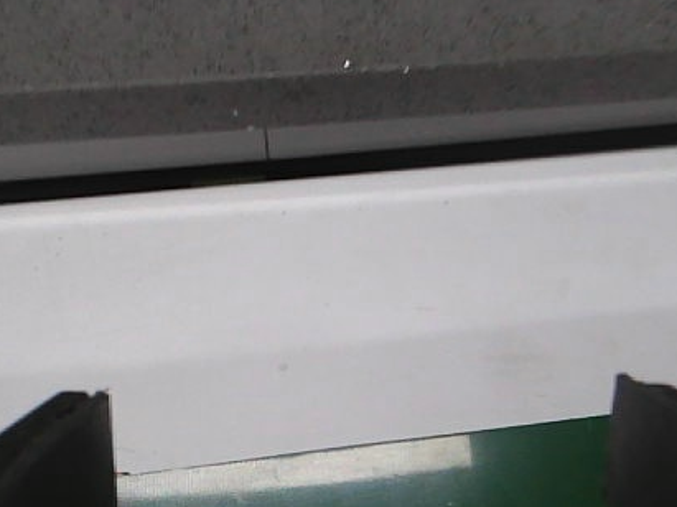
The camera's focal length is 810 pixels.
How far does the camera sit from the point at (389, 79) in inches? 15.9 inches
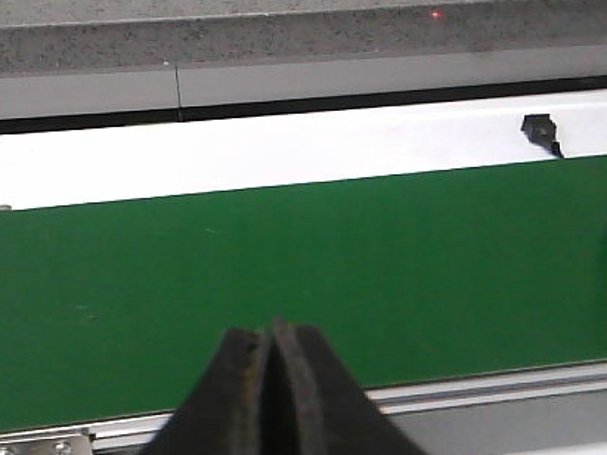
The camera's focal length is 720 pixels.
How far does the camera sit from the point at (167, 260) in inches? 15.4 inches
